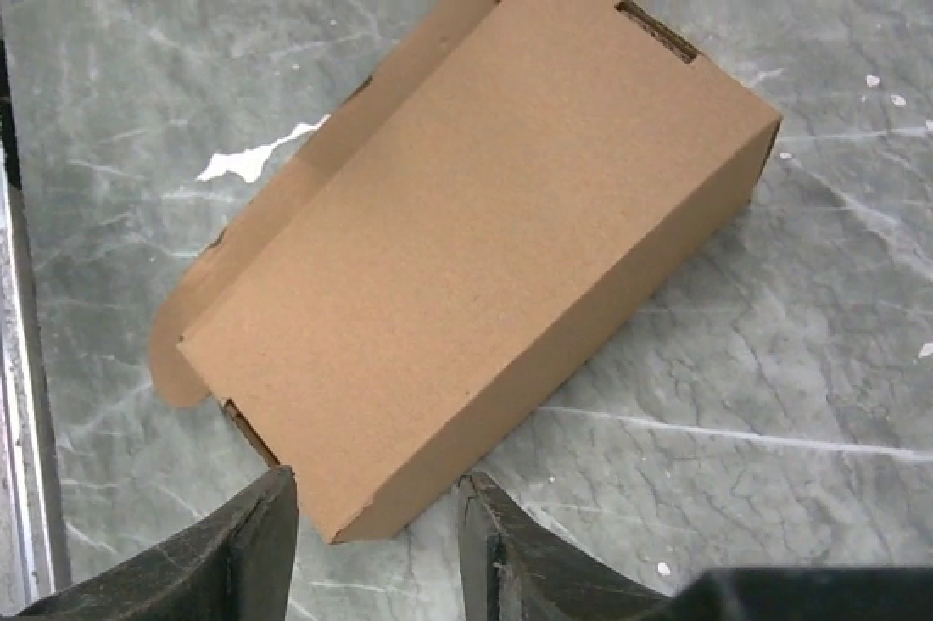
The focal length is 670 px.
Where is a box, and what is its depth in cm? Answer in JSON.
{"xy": [535, 160], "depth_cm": 20.0}
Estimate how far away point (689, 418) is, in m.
0.229
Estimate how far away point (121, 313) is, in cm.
31.2
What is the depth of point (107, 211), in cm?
32.2
